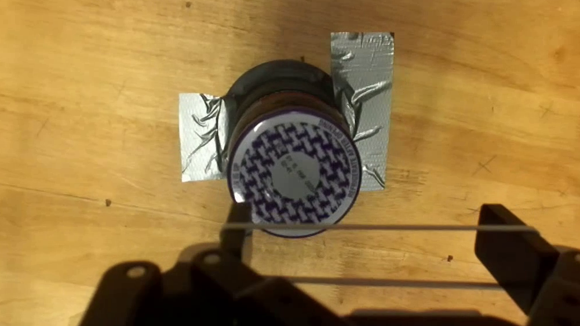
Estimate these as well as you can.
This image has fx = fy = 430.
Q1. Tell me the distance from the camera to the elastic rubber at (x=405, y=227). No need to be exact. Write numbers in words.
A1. Thirty-five centimetres.

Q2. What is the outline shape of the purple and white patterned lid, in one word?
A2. Circle

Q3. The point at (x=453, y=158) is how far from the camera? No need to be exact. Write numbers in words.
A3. Thirty-five centimetres.

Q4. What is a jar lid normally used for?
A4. It closes a jar to keep the contents sealed inside.

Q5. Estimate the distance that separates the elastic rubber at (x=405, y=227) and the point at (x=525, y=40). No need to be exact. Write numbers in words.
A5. Seventeen centimetres.

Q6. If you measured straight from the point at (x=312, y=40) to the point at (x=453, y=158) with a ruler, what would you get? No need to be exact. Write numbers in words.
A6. Fifteen centimetres.

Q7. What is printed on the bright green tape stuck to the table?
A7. The tape is silver, with no clear print.

